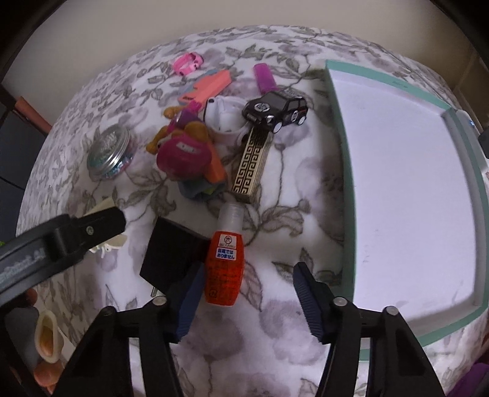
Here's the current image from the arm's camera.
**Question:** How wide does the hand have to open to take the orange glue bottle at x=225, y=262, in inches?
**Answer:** 1.0 inches

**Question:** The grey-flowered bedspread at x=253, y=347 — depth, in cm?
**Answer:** 12.1 centimetres

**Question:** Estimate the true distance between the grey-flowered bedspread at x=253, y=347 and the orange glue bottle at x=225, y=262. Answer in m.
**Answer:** 0.075 metres

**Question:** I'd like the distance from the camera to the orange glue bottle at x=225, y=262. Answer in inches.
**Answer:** 4.9 inches

